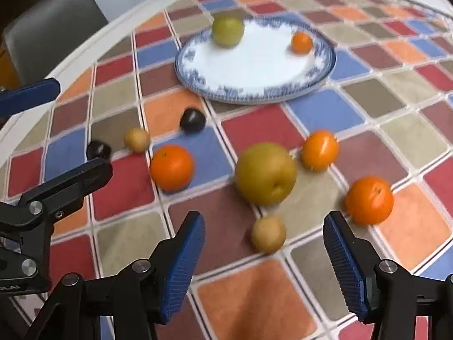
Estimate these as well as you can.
- Determine the physical width of the apple at pixel <265, 173>. In mm, please.
- approximately 46 mm
- Depth reading at the small brown round fruit at pixel <268, 233> (mm)?
- approximately 174 mm
